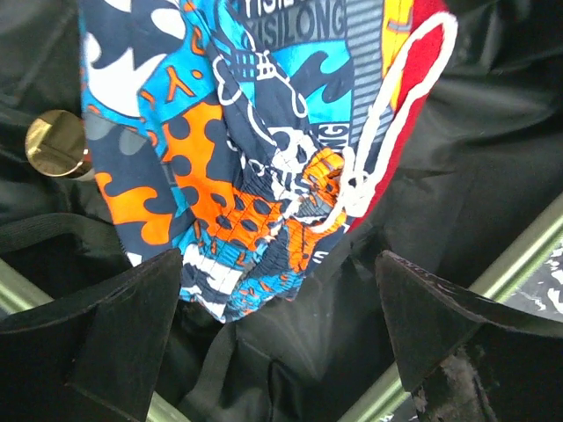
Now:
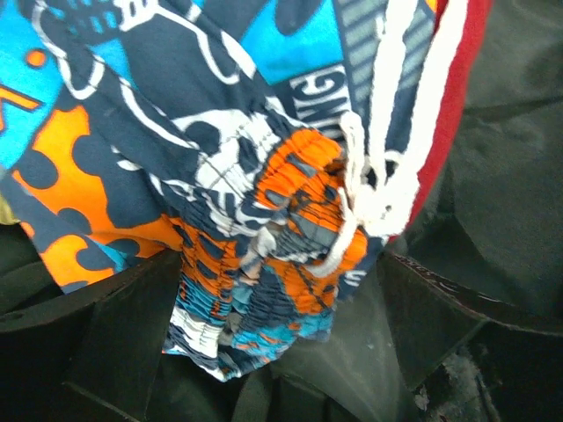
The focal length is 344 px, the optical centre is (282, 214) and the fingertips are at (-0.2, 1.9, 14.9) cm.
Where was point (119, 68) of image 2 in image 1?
[249, 95]
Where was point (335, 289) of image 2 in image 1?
[308, 260]
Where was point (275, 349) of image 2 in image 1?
[263, 297]
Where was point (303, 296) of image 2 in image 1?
[296, 253]
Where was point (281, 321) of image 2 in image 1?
[279, 271]
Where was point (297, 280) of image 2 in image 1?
[299, 239]
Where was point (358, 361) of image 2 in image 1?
[303, 326]
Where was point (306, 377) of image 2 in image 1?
[260, 338]
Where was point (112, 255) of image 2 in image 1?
[180, 203]
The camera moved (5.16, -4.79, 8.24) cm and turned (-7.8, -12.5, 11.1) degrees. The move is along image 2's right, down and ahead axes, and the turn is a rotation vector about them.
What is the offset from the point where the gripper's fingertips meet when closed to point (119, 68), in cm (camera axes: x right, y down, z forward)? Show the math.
Match in image 1: (249, 95)
Lens distortion: small
With the camera's turn undone = (249, 95) rotated by (7.8, 12.5, -11.1) degrees = (296, 42)
Shift in x = 296 - 119 = 177 px
Pixels from centre = 296 - 282 = 14 px
Depth = (focal length × move right - pixels from centre × move ahead) / shift = (344 × 5.16 - 14 × 8.24) / 177 = (1775.04 - 115.36) / 177 = 1659.68 / 177 = 9.4 cm
Right of the camera = (x - centre x) × depth / focal length = (119 - 282) × 9.4 / 344 = -4.5 cm
Down from the camera = (y - centre y) × depth / focal length = (68 - 214) × 9.4 / 344 = -4.0 cm
From the fingertips = (right, down, depth) - fingertips = (-4.5, -4.0, 9.4) - (-0.2, 1.9, 14.9) = (-4.3, -5.9, -5.5) cm
Between the fingers? no
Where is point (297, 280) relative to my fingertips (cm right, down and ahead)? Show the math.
Match in image 1: (299, 239)
Lens distortion: small
With the camera's turn undone = (299, 239) rotated by (7.8, 12.5, -11.1) degrees = (376, 181)
Shift in y = 181 - 280 = -99 px
Pixels from centre = 181 - 214 = -33 px
Depth = (focal length × move down - pixels from centre × move ahead) / shift = (344 × (-4.79) - (-33) × 8.24) / (-99) = (-1647.76 - (-271.92)) / (-99) = -1375.84 / (-99) = 13.9 cm
Right of the camera = (x - centre x) × depth / focal length = (297 - 282) × 13.9 / 344 = 0.6 cm
Down from the camera = (y - centre y) × depth / focal length = (280 - 214) × 13.9 / 344 = 2.7 cm
From the fingertips = (right, down, depth) - fingertips = (0.6, 2.7, 13.9) - (-0.2, 1.9, 14.9) = (0.8, 0.8, -1.0) cm
Between the fingers? yes
